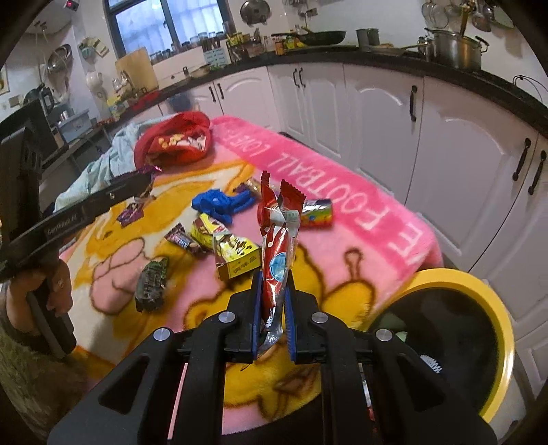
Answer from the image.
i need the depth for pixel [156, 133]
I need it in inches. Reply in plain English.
Pixel [156, 133] is at a depth of 16.1 in.
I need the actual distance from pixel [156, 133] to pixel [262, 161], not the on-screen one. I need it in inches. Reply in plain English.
The distance from pixel [156, 133] to pixel [262, 161] is 10.7 in.
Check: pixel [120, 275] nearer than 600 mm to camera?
yes
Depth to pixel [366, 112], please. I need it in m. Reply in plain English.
From where the picture was taken, pixel [366, 112] is about 0.712 m away.
